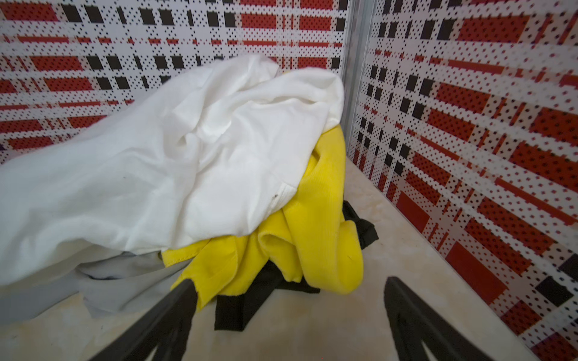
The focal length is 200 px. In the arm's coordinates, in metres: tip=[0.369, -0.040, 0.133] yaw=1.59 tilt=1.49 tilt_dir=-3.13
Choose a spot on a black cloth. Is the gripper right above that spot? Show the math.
Black cloth: pixel (244, 300)
Spot straight below the gripper: below the image
Offset right in the image ≈ -0.043 m
Offset up in the image ≈ 0.056 m
Image right, in the arm's axes = (cos(yaw), sin(yaw)) = (cos(1.59), sin(1.59)) = (-0.019, 1.000)
Image up, in the arm's axes = (-sin(yaw), cos(yaw)) = (-1.000, -0.019)
Move = offset right * image right + offset up * image up = -0.043 * (-0.019, 1.000) + 0.056 * (-1.000, -0.019) = (-0.055, -0.044) m
Goal = tip + move = (0.369, -0.040) + (-0.055, -0.044) = (0.314, -0.084) m
Length of the move = sqrt((-0.055)^2 + (-0.044)^2) = 0.070 m
Lined up (within 0.02 m)? 0.070 >= 0.02, so no
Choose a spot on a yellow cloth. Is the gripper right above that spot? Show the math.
Yellow cloth: pixel (315, 225)
Spot straight below the gripper: below the image
Offset right in the image ≈ 0.020 m
Offset up in the image ≈ 0.065 m
Image right, in the arm's axes = (cos(yaw), sin(yaw)) = (cos(1.59), sin(1.59)) = (-0.019, 1.000)
Image up, in the arm's axes = (-sin(yaw), cos(yaw)) = (-1.000, -0.019)
Move = offset right * image right + offset up * image up = 0.020 * (-0.019, 1.000) + 0.065 * (-1.000, -0.019) = (-0.065, 0.019) m
Goal = tip + move = (0.369, -0.040) + (-0.065, 0.019) = (0.304, -0.021) m
Length of the move = sqrt((-0.065)^2 + 0.019^2) = 0.068 m
Lined up (within 0.02 m)? 0.068 >= 0.02, so no
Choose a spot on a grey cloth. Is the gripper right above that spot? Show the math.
Grey cloth: pixel (103, 290)
Spot straight below the gripper: below the image
Offset right in the image ≈ -0.174 m
Offset up in the image ≈ 0.057 m
Image right, in the arm's axes = (cos(yaw), sin(yaw)) = (cos(1.59), sin(1.59)) = (-0.019, 1.000)
Image up, in the arm's axes = (-sin(yaw), cos(yaw)) = (-1.000, -0.019)
Move = offset right * image right + offset up * image up = -0.174 * (-0.019, 1.000) + 0.057 * (-1.000, -0.019) = (-0.054, -0.175) m
Goal = tip + move = (0.369, -0.040) + (-0.054, -0.175) = (0.315, -0.215) m
Length of the move = sqrt((-0.054)^2 + (-0.175)^2) = 0.183 m
Lined up (within 0.02 m)? 0.183 >= 0.02, so no
